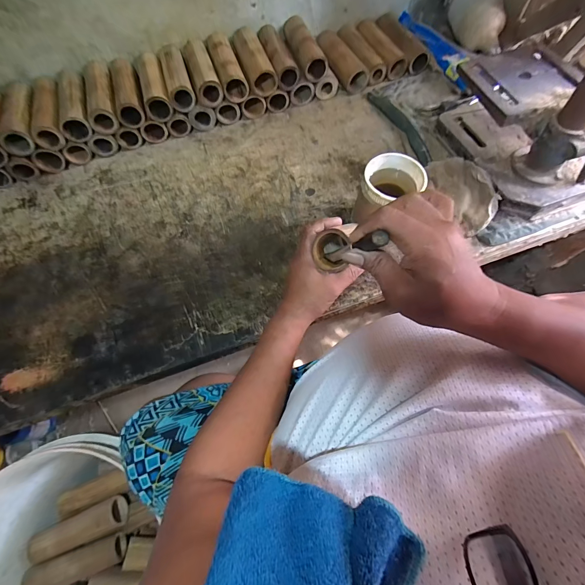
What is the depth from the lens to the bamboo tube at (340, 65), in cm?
77.1
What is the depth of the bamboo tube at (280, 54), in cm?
72.1
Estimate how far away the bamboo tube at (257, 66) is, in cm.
71.1
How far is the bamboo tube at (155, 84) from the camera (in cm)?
69.2
